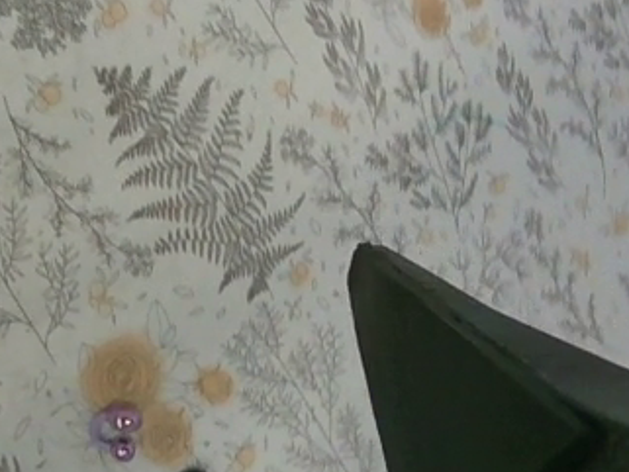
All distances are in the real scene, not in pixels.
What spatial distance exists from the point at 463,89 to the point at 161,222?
0.23m

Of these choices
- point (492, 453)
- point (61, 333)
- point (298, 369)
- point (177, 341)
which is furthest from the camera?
point (298, 369)

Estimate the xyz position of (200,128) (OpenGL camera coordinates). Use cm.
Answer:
(-6.4, 6.0, -46.8)

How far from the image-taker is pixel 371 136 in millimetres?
533

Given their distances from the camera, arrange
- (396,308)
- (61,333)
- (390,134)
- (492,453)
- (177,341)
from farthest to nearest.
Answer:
1. (390,134)
2. (177,341)
3. (61,333)
4. (396,308)
5. (492,453)

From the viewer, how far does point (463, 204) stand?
1.880 ft

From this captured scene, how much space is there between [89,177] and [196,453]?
0.531ft

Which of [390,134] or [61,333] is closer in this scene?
[61,333]

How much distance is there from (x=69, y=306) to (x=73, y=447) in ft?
0.24

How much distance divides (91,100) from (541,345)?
1.201ft

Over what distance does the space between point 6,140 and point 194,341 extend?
0.15 m

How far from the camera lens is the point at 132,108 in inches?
17.54

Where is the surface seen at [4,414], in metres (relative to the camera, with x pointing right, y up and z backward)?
(-0.154, -0.090, -0.410)

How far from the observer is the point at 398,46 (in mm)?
544

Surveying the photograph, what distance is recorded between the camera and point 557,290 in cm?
61.8

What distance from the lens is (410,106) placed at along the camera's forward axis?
549mm

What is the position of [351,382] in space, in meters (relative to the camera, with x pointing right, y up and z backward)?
(0.019, -0.086, -0.526)

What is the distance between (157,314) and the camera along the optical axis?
455 millimetres

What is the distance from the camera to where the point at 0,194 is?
40.7cm

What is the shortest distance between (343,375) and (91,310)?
163mm

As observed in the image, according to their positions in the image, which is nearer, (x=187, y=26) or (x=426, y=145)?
(x=187, y=26)

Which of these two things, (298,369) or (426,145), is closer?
(298,369)

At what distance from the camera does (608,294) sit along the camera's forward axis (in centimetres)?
64.4
